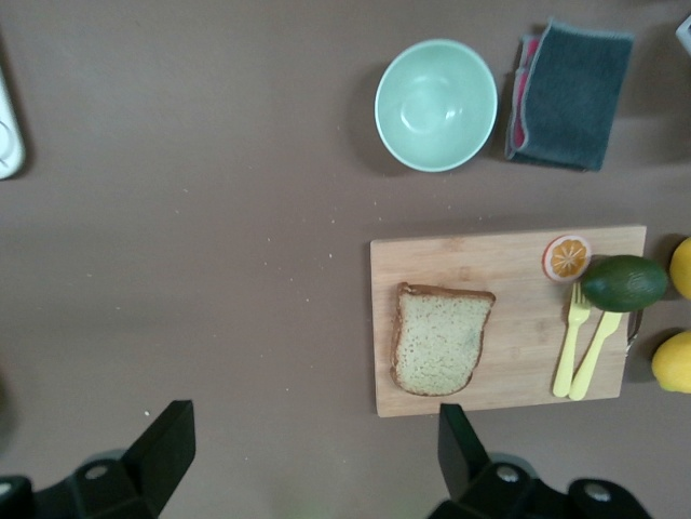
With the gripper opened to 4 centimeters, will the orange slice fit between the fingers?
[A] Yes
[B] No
B
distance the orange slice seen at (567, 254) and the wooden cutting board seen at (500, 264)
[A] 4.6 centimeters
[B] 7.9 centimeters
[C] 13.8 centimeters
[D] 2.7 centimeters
B
